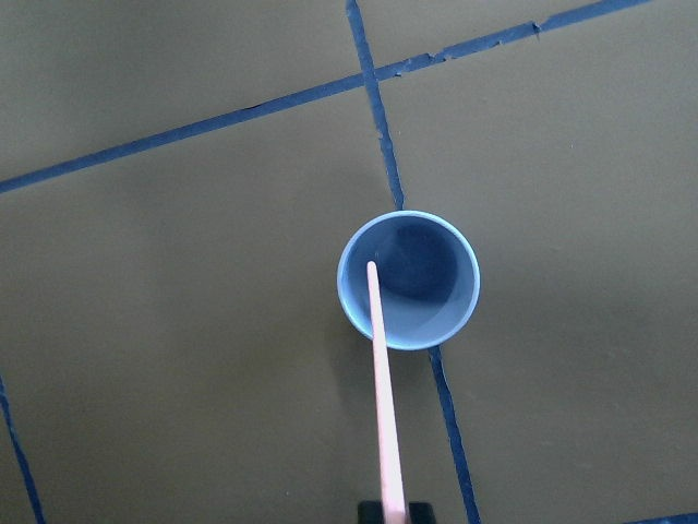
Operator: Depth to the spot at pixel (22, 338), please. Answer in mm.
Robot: About 461 mm.
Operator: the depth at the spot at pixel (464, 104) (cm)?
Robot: About 38.5 cm.
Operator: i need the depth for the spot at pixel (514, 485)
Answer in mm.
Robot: About 411 mm.
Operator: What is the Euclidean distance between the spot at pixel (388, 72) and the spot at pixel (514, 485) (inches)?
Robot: About 13.6 in.
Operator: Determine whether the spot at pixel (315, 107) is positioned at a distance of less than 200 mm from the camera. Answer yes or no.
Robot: No.
